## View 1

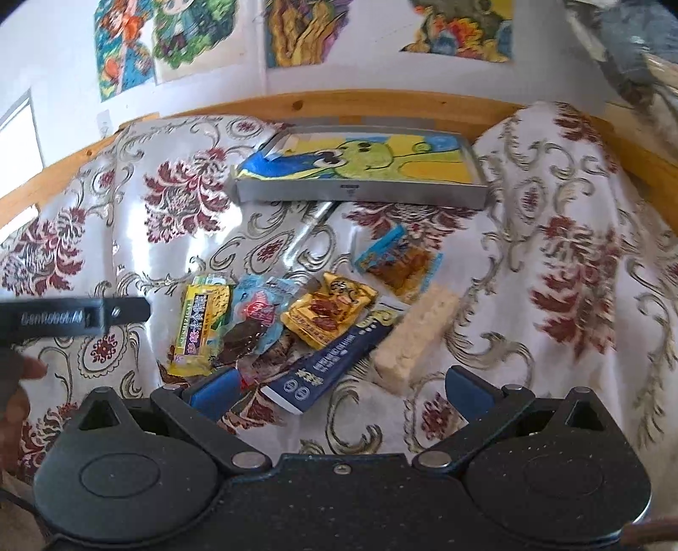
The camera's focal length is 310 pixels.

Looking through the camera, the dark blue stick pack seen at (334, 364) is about 26.6 centimetres away.
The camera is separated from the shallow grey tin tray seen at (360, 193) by 40.2 centimetres.
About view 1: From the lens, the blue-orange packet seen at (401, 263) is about 35.1 centimetres away.
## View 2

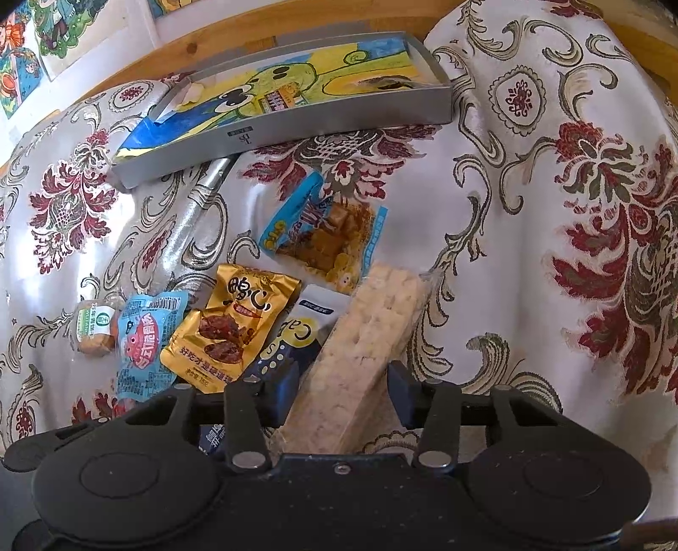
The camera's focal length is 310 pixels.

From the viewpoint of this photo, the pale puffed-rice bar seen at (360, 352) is 16.2 centimetres away.
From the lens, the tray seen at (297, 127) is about 24.4 centimetres away.
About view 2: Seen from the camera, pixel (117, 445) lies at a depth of 5.0 centimetres.
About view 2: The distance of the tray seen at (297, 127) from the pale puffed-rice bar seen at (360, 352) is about 19.7 centimetres.
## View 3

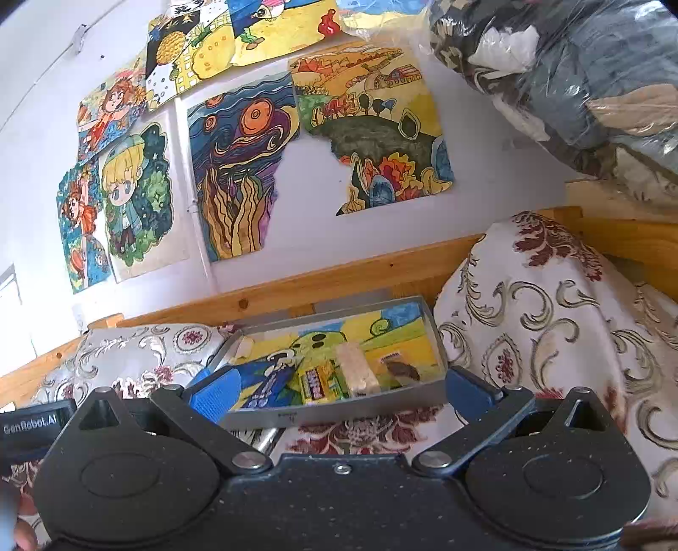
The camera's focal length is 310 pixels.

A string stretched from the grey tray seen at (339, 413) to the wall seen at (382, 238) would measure 36.9 centimetres.
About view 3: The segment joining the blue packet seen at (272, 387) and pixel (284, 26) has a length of 72.9 centimetres.
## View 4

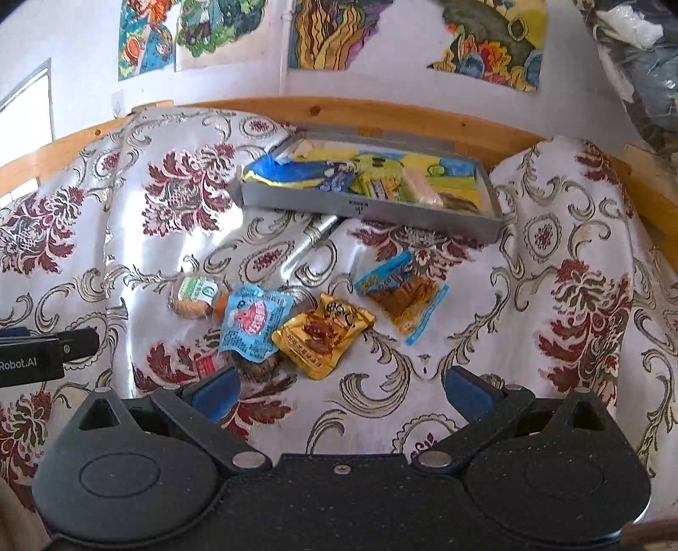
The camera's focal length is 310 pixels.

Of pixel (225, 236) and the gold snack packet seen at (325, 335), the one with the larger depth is pixel (225, 236).
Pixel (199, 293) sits 32.2 centimetres from the camera.
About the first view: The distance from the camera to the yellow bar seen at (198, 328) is 30.3 centimetres.
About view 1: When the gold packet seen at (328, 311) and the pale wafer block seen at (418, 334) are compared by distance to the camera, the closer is the pale wafer block.
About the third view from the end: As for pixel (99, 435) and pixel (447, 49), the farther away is pixel (447, 49).
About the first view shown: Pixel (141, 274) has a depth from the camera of 34.2 centimetres.
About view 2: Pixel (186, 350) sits 19.7 centimetres from the camera.
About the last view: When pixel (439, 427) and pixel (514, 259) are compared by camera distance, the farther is pixel (514, 259).
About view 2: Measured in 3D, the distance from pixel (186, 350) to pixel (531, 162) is 28.5 centimetres.
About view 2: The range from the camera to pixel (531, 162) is 19.5 centimetres.
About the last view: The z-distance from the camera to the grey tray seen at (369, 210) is 38.7 centimetres.
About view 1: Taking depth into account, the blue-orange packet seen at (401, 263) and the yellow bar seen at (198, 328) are 23.0 centimetres apart.
